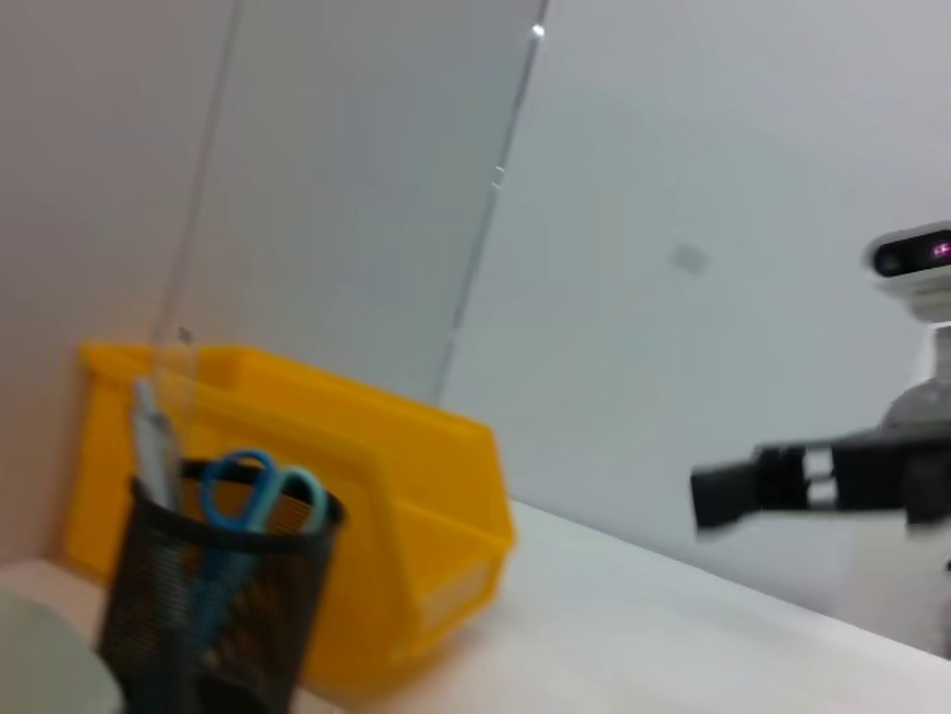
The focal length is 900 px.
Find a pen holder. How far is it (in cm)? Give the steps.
Pixel: (225, 610)
Edge pixels: (116, 573), (313, 626)
Size in the image = sqrt((313 - 116)^2 + (626 - 573)^2) = 204 px
Physical size ≈ 7.4 cm
Distance from the camera = focal length * physical size / size in the image = 900 * 7.4 / 204 = 32.6 cm
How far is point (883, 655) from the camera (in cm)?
70.2
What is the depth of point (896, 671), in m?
0.67
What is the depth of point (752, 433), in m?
0.80
